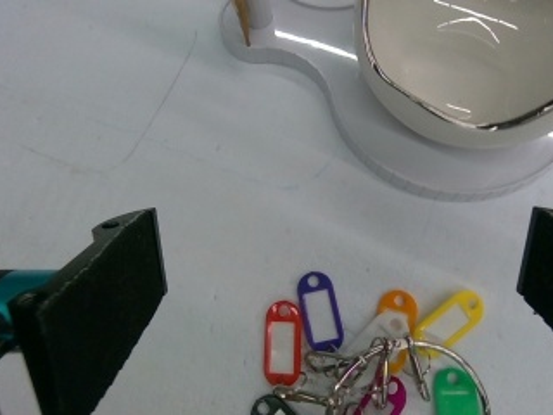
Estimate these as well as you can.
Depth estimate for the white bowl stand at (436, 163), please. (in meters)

I'd say 0.228 meters.

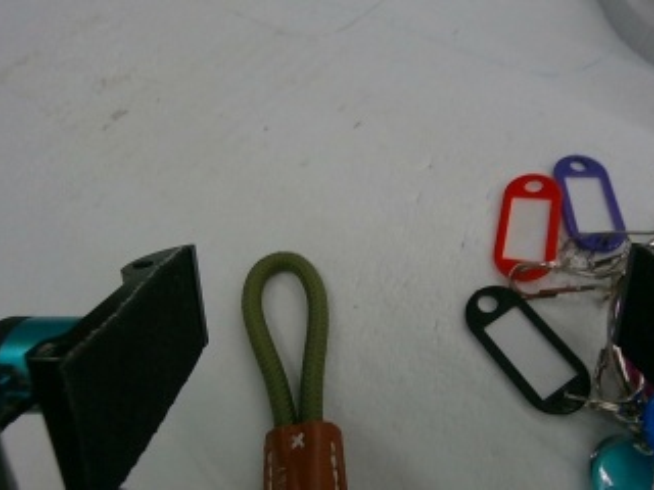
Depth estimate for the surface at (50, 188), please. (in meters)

I'd say 0.219 meters.

